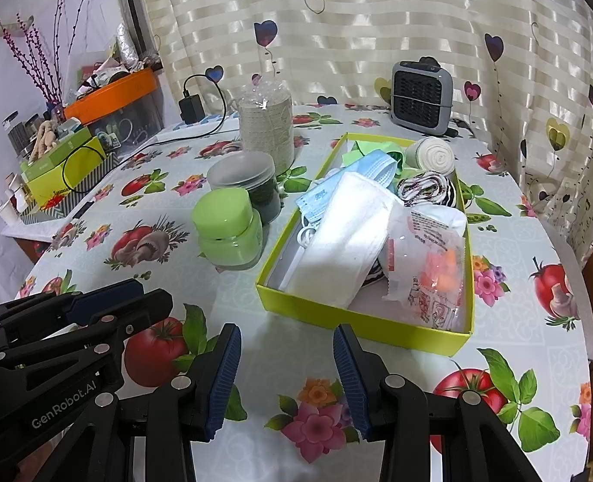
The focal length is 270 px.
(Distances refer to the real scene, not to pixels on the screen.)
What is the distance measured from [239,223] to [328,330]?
0.106 meters

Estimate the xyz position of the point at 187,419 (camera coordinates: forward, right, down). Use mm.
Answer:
(60, -31, 51)

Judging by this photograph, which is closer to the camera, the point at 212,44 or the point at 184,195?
the point at 184,195

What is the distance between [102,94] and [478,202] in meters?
0.794

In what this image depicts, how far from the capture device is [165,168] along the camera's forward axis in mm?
448

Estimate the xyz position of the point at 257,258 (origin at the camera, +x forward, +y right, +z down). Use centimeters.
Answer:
(24.3, -3.6, 1.6)

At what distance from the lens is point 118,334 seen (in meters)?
0.099

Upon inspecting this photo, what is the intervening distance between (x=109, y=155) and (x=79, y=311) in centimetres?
61.8

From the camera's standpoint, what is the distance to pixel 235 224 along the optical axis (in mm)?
204

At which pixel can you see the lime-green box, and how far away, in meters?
(364,320), 0.160 meters

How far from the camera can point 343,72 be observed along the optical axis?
51.6 cm

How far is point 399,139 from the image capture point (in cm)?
33.7

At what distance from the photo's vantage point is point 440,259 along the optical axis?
152mm

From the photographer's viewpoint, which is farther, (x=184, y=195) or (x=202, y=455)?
(x=184, y=195)

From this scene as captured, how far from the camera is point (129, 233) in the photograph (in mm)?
314

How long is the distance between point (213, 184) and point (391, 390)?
0.233 m

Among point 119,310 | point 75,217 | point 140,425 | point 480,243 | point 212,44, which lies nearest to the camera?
point 140,425

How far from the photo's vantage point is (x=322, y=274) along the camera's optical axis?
18.0cm
